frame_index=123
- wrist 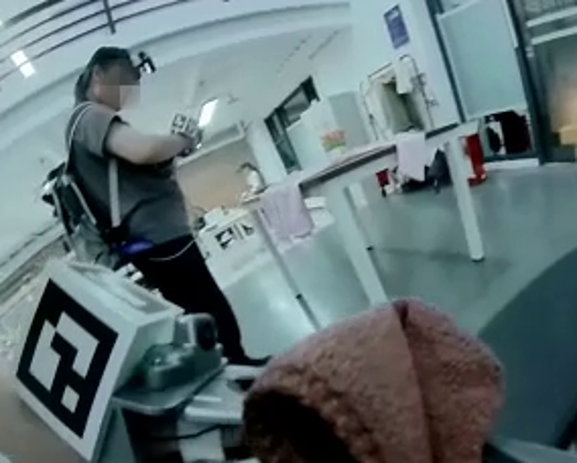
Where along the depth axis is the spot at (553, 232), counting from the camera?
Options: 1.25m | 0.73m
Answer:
1.25m
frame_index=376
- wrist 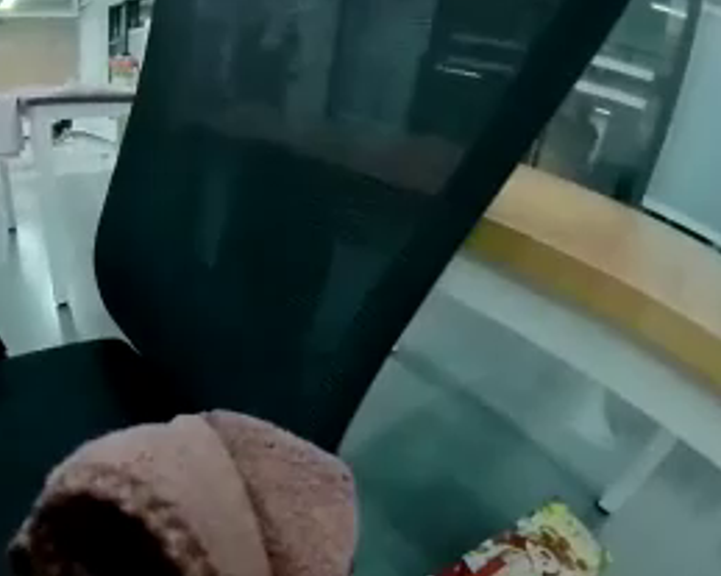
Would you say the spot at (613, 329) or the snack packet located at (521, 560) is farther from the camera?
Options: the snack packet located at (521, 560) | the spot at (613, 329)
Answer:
the snack packet located at (521, 560)
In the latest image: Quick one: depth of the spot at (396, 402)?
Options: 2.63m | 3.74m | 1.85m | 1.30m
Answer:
1.30m
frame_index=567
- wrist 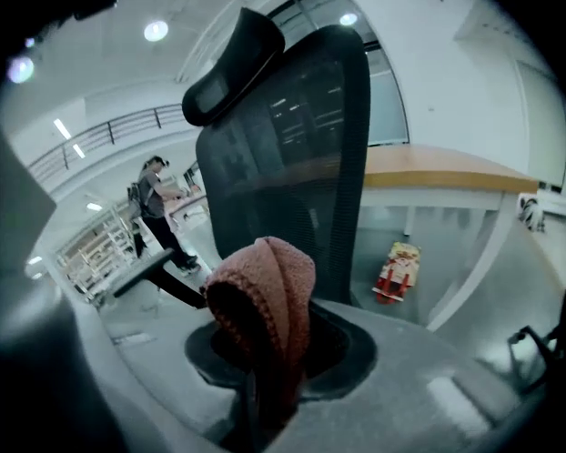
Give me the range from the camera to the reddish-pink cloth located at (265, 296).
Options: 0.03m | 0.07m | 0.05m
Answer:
0.07m
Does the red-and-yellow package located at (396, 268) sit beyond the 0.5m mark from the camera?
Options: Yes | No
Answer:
Yes
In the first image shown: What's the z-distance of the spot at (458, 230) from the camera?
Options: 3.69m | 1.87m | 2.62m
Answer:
1.87m
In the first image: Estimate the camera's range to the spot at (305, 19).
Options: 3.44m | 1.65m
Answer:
3.44m
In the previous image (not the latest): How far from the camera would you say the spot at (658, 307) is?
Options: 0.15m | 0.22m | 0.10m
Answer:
0.22m
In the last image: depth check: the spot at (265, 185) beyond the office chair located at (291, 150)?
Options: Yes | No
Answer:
Yes
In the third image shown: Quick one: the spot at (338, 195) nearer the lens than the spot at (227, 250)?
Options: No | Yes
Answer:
Yes
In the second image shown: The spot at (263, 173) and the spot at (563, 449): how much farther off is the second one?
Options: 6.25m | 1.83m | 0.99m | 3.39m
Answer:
0.99m
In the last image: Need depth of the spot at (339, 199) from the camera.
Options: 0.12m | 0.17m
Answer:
0.17m
